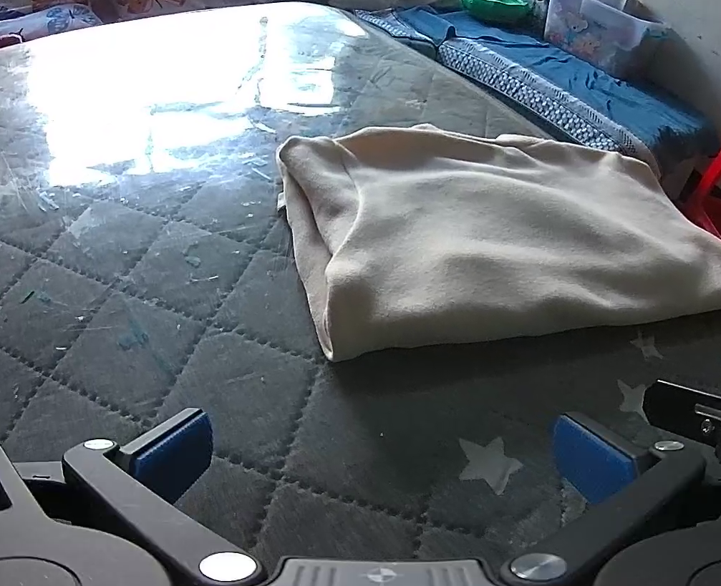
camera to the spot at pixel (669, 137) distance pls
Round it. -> Close to 1.34m.
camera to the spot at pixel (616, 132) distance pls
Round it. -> Close to 1.29m.
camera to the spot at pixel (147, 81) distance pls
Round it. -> Close to 0.40m.
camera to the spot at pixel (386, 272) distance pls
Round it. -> Close to 0.22m.
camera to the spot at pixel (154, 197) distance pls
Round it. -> Close to 0.28m.
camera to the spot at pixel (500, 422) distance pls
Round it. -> Close to 0.21m.
